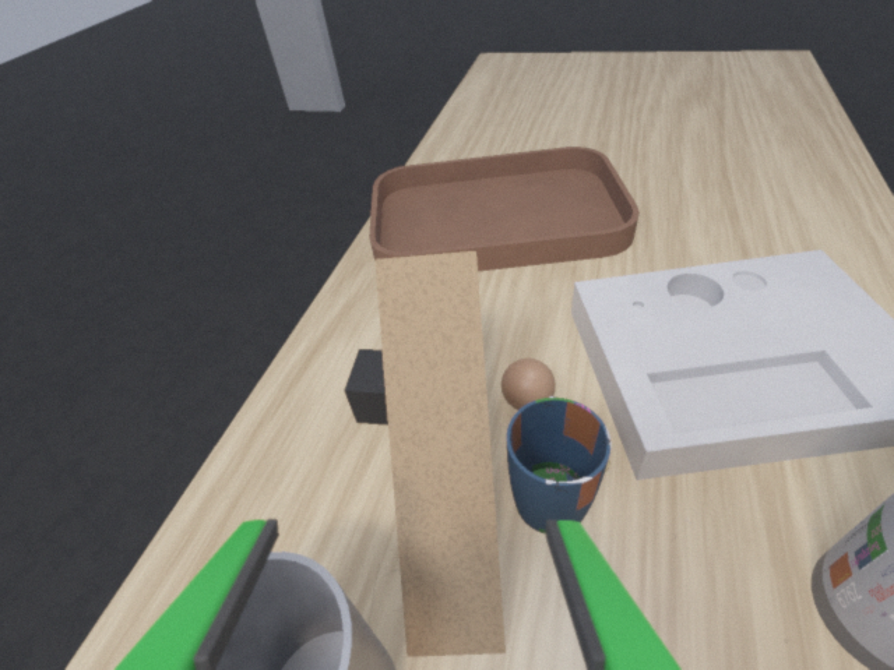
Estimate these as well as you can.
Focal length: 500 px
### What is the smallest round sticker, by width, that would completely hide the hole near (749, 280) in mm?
25 mm

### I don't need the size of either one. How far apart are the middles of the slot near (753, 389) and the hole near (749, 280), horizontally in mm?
114 mm

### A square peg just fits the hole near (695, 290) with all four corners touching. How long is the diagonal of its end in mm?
42 mm

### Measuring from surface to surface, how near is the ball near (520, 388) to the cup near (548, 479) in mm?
35 mm

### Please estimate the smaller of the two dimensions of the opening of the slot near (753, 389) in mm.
49 mm

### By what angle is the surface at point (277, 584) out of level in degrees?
90°

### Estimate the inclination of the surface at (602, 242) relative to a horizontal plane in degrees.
90°

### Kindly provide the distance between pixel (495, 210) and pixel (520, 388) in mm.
280 mm

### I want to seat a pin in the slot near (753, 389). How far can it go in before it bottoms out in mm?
12 mm

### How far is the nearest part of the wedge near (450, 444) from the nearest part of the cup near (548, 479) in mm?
9 mm

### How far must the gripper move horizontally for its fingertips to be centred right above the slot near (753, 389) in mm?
250 mm

